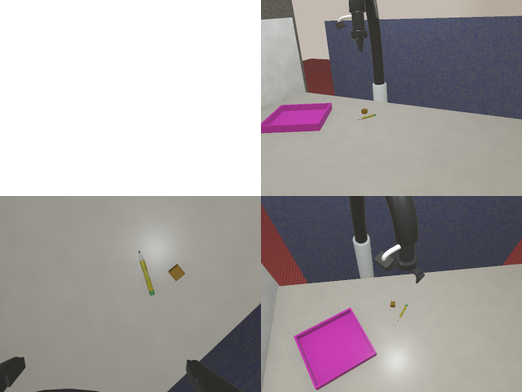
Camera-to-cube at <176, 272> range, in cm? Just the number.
37.0
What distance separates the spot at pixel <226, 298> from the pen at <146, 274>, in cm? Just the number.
15.8
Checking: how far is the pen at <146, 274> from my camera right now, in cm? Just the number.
39.0
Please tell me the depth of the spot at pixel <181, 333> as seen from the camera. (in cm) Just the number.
42.2
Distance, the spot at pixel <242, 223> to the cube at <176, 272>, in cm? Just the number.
13.8
